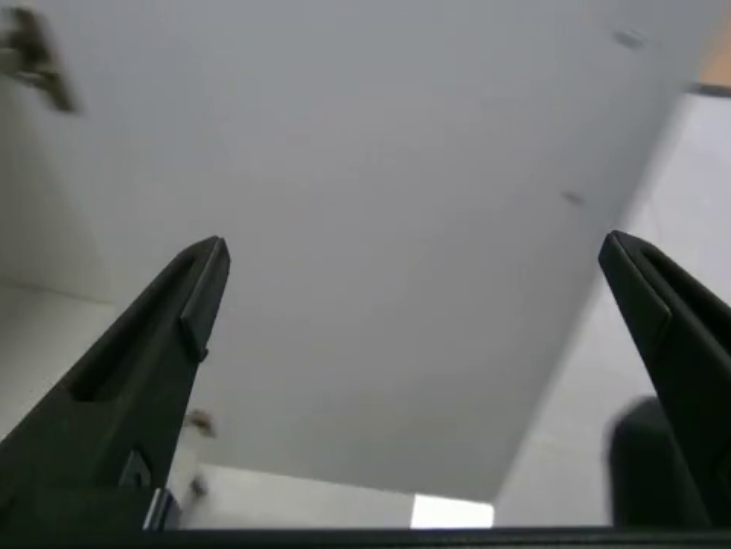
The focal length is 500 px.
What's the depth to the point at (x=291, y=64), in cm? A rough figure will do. 31 centimetres.
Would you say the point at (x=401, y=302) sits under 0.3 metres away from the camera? nope
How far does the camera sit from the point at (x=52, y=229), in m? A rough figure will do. Close to 0.42 metres.
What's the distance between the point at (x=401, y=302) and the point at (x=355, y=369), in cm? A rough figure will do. roughly 11 centimetres
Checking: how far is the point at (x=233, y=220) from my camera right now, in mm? Its depth is about 392 millimetres.
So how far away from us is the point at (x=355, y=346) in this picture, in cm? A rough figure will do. I'd estimate 48 centimetres.
